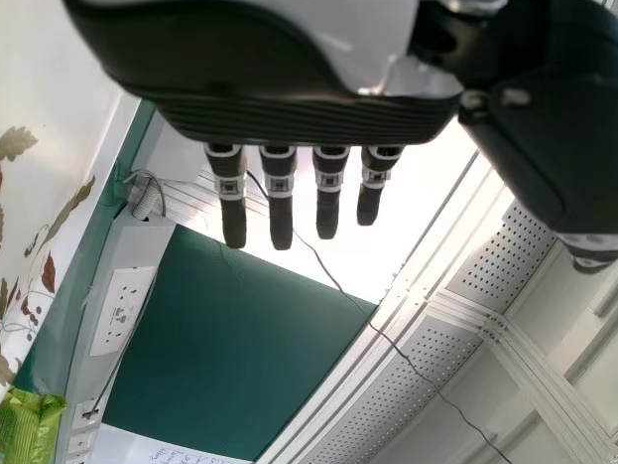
Earlier step: the work order was logged under fixture ID F-301.
what fixture ID was the work order logged under?

F-301

depth of the spot at pixel <421, 199>

about 65.7 cm

Report the depth value at the spot at pixel <597, 344>.

about 60.0 cm

is there a thin dark cable running across the white surface?

Yes, there is.

Please report the distance between the lens and the packet near <27, 431>.

about 19.1 cm

which country is the city of Marrakesh in?

Morocco

I want to know how far the spot at pixel <25, 383> is from the camera.

about 54.7 cm

what does the robot look to be doing right now?

The hand seems to be held open over a desk area without gripping anything, so no clear task is visible.

give me a quick rundown of the whole scene

A dark robotic hand with four fingers hangs in from the top of a tilted view. Behind it are a dark green panel, a white surface with a loose dark cable, and a strip of power sockets on the left. There are also perforated light panels on the right, a leaf-patterned surface on the left and a shiny green packet in the lower left corner.

